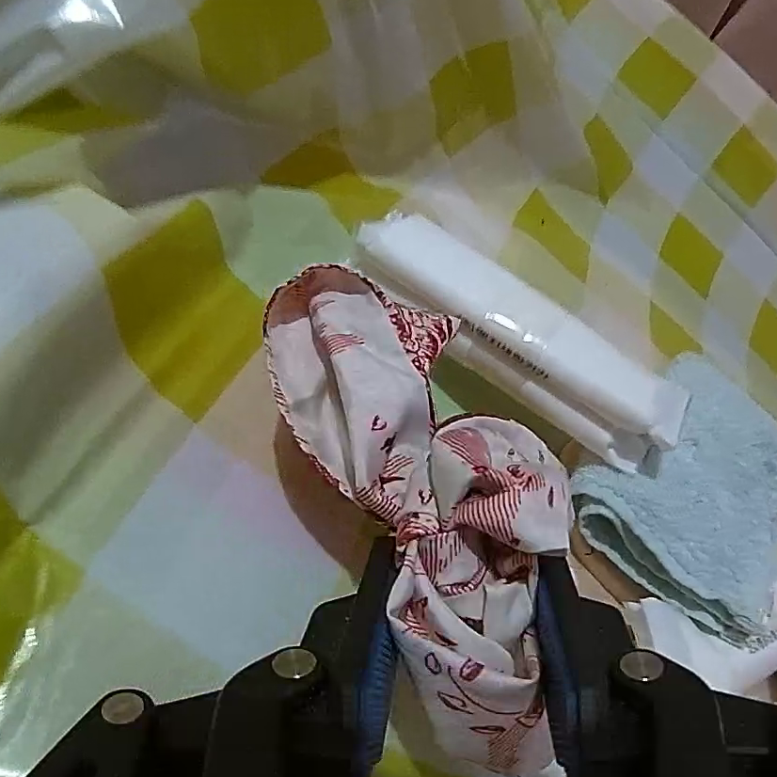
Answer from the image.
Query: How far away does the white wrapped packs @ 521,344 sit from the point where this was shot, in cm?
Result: 19.0 cm
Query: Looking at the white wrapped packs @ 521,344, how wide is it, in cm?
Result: 3.5 cm
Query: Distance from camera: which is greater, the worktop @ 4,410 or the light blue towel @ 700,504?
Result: the light blue towel
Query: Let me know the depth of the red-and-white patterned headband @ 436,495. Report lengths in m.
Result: 0.107 m
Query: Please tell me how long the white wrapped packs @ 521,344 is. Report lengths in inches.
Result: 5.2 in
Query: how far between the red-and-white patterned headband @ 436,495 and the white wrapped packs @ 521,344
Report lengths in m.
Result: 0.093 m
